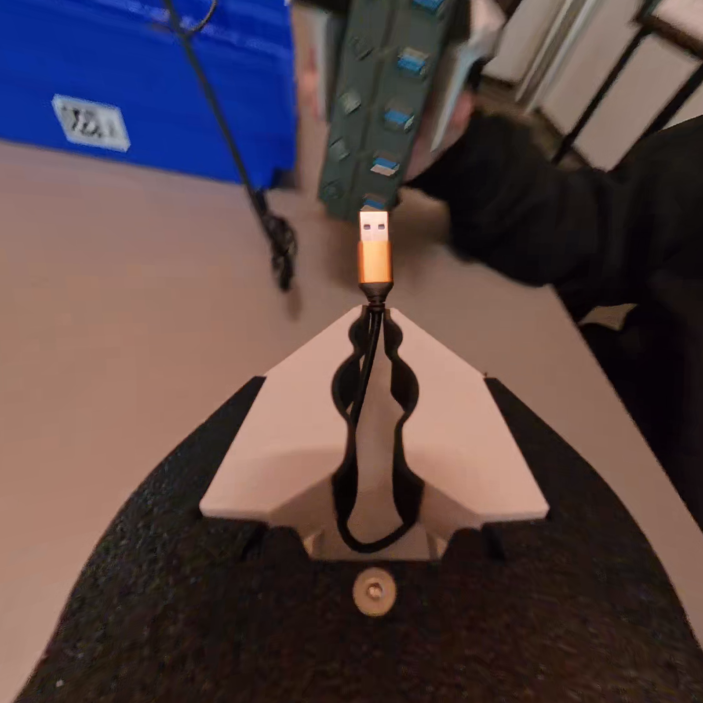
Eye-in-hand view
Prompt: Okay, pixel (599, 17) versus the blue bin at (115, 54): which one's closer to the camera?
Response: blue bin at (115, 54)

Prompt: Of the beige table at (115, 337) and the long dark hub at (385, 77), which has the smaller depth?
Response: long dark hub

Prompt: depth check: pixel (293, 377) vs pixel (595, 58), which is farther
Response: pixel (595, 58)

Prompt: I'd like the distance from the camera to pixel (689, 584). [centimeters] Digits only.
Response: 21.2

Prompt: 10 centimetres — is pixel (52, 85) closer than that to the camera?
Response: no

Prompt: Can you tell me whether pixel (133, 269) or pixel (347, 360) is closer to the camera?
Response: pixel (347, 360)

